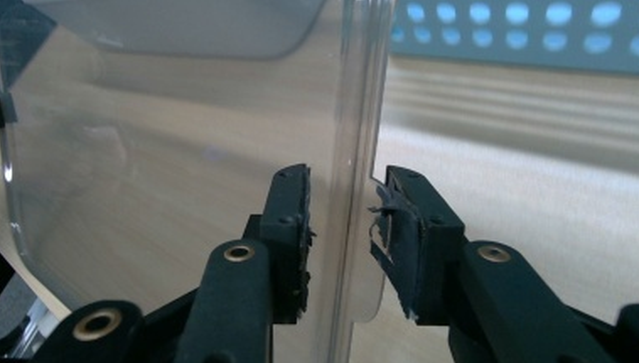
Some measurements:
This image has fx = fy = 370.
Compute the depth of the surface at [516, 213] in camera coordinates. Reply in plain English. Approximately 0.16 m.
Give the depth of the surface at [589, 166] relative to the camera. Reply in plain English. Close to 0.15 m.
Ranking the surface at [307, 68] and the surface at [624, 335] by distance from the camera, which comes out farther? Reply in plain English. the surface at [307, 68]
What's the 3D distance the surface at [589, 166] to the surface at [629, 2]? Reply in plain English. I get 0.06 m.
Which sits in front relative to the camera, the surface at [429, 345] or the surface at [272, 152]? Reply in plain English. The surface at [429, 345] is in front.
